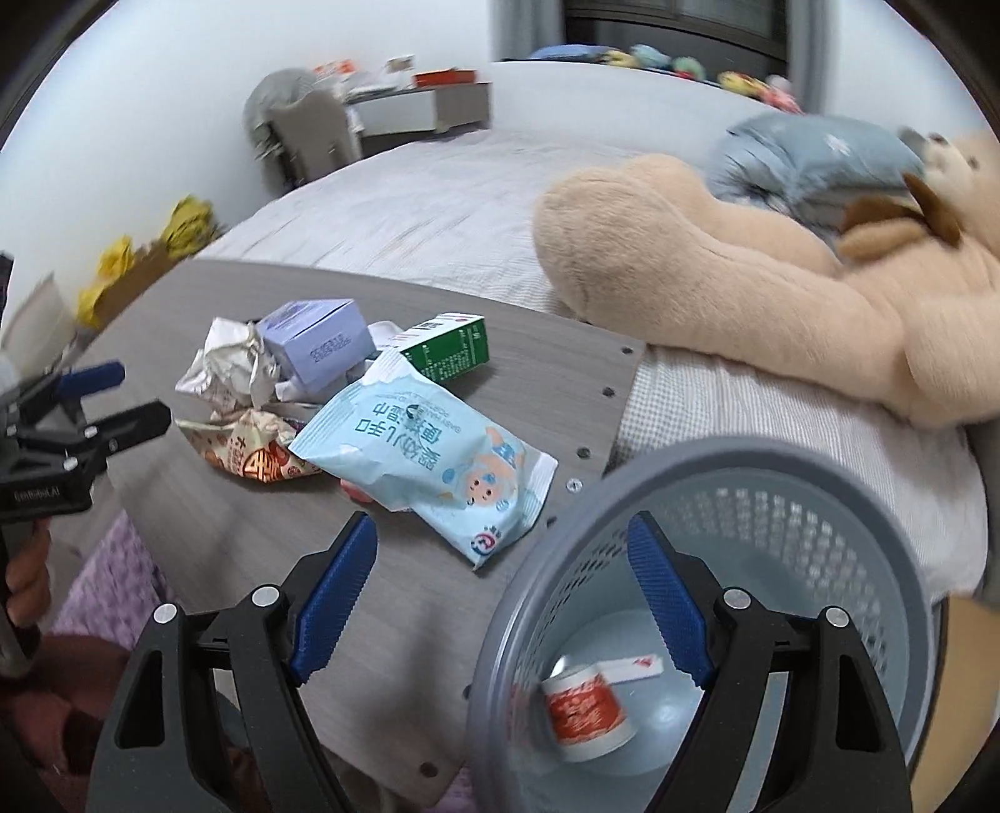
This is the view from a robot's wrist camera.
**Question:** If you walked around to the far side and faced the camera, would the pale blue snack wrapper at [414, 447] be on your right or left relative to the red paper cup at [588, 718]?
**Answer:** right

**Question:** To move the red paper cup at [588, 718] onto the spot of the pale blue snack wrapper at [414, 447] by the shortest path, which way does it go in the image, right or left?
**Answer:** left

**Question:** Reading the image from its top edge downward, does the red paper cup at [588, 718] come before the pale blue snack wrapper at [414, 447]?
**Answer:** no

**Question:** Suppose a leash fixed at the camera lets a toy go as far as the pale blue snack wrapper at [414, 447] at most. Could the toy get to the red paper cup at [588, 718]?
**Answer:** no

**Question:** If a ripple spread out evenly in all directions from the camera, which object would it pass second, the red paper cup at [588, 718] or the pale blue snack wrapper at [414, 447]?
**Answer:** the red paper cup

